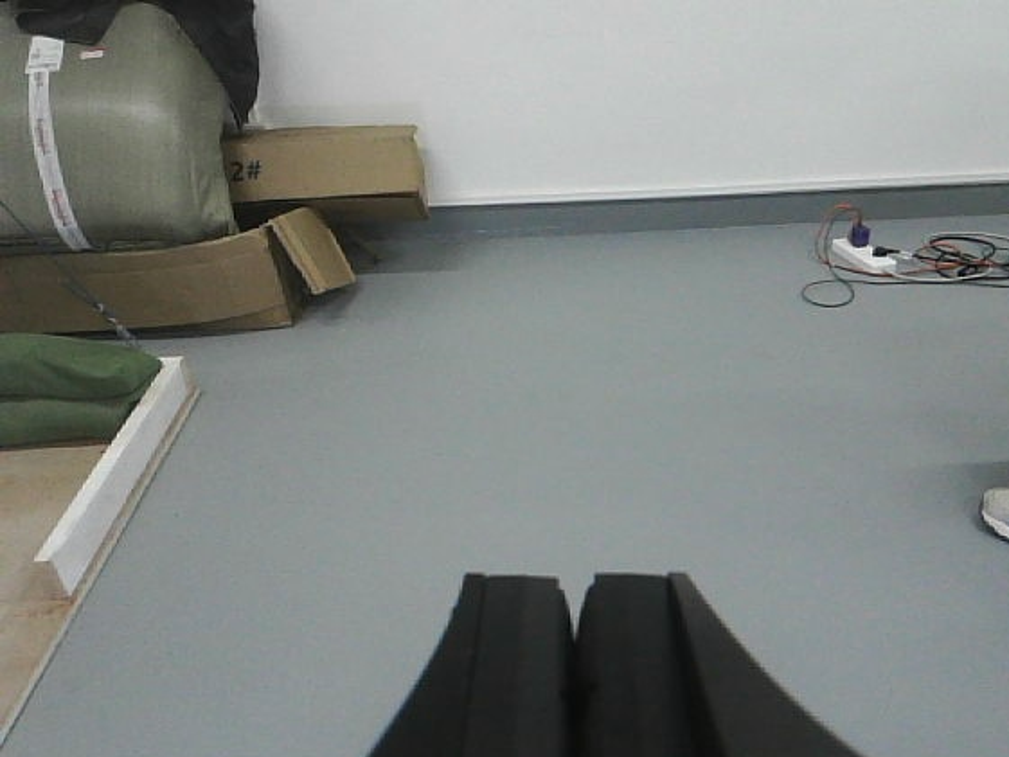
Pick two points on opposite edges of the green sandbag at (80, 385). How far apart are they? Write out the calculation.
Physical span ≈ 19.4 cm
Edges: (80, 340), (80, 439)
Span in the image = 439 − 340 = 99 px
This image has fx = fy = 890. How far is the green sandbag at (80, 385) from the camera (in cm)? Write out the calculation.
Depth = focal length × physical span ÷ span in the image = 890 × 19.4 ÷ 99 = 174.4 cm
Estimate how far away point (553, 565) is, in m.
1.464
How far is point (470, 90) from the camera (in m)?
2.501
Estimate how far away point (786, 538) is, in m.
1.513
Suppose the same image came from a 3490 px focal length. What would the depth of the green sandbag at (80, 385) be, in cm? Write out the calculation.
Depth = focal length × physical span ÷ span in the image = 3490 × 19.4 ÷ 99 = 683.9 cm
